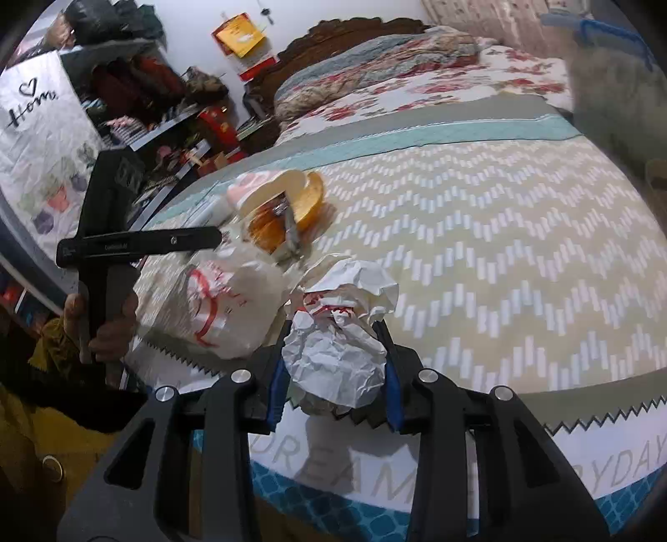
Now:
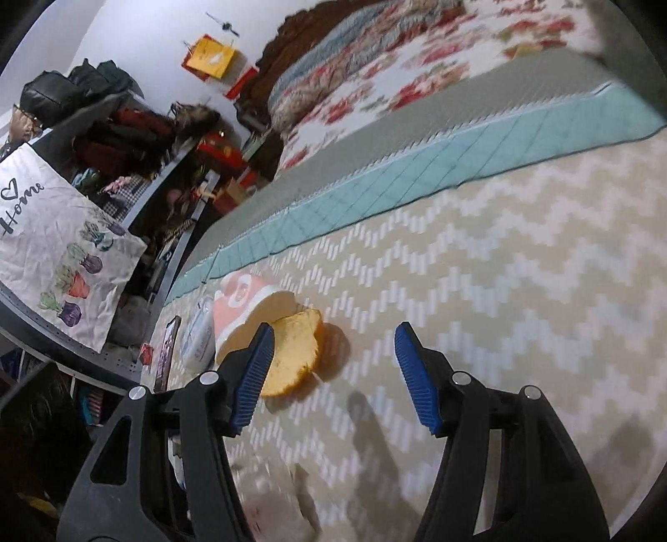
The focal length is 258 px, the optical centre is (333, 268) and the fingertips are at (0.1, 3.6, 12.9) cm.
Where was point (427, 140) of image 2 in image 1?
[409, 127]
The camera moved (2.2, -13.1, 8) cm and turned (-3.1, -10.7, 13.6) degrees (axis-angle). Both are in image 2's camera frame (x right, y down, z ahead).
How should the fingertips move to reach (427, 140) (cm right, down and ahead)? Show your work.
Match in image 1: (409, 127)
Lens distortion: too large to triangulate
Depth ≈ 23.0 cm
Right of the camera ≈ 9.7 cm
Down from the camera ≈ -13.2 cm
Offset = (right, down, depth) - fingertips = (9.7, -13.2, 23.0) - (0.1, 3.6, 12.9) = (9.6, -16.8, 10.1) cm
If I closed now, would that point be between the fingertips? no
